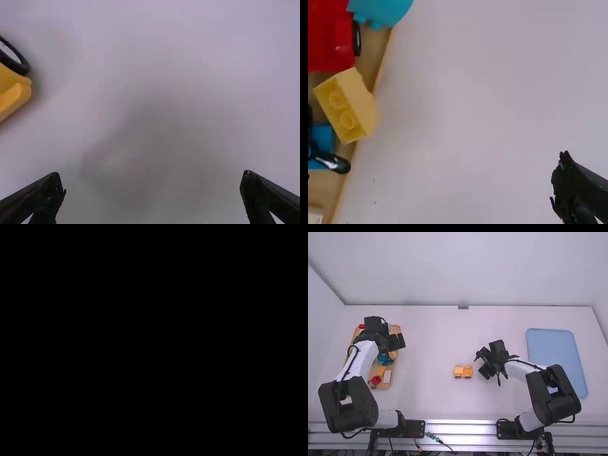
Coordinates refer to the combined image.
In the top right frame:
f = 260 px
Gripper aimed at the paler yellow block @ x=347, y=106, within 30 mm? no
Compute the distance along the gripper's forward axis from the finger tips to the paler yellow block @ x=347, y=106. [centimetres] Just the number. 8.9
